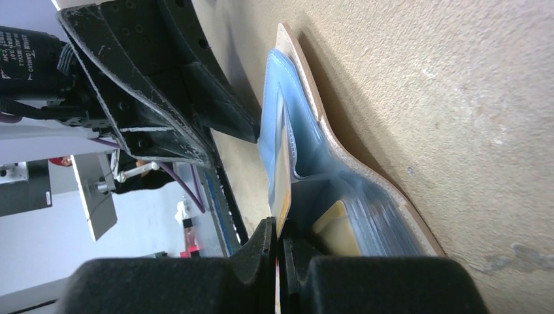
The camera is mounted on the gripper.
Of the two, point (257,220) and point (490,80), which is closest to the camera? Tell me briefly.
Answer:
Out of point (257,220) and point (490,80), closest to the camera is point (490,80).
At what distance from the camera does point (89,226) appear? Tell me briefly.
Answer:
The estimated depth of point (89,226) from the camera is 128.3cm.
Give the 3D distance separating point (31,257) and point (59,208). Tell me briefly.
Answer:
The 3D distance between point (31,257) and point (59,208) comes to 49.9cm.
